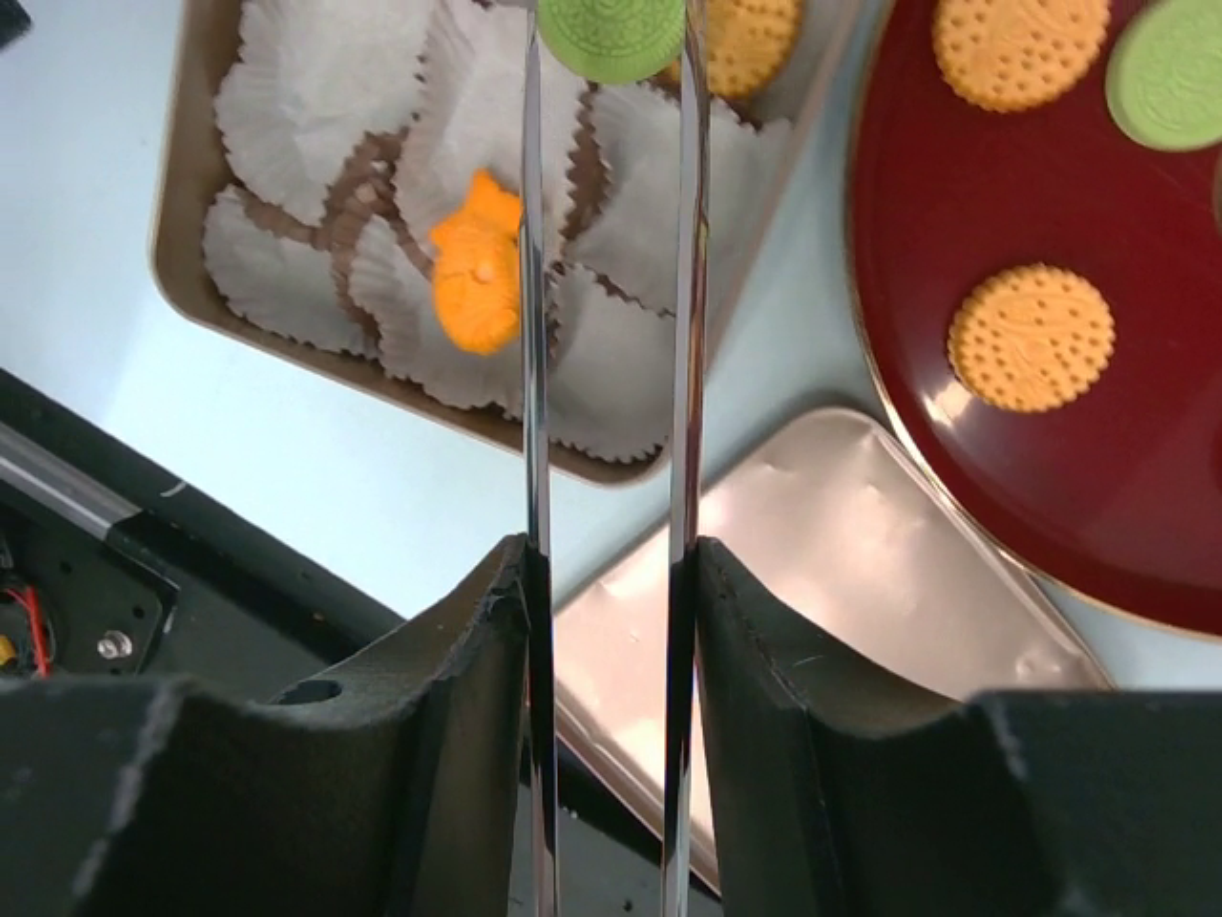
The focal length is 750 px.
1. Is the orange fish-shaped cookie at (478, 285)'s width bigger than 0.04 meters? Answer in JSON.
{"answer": false}
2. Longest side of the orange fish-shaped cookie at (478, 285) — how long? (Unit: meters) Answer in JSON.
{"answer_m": 0.062}
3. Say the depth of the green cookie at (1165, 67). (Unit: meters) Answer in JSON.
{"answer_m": 0.217}
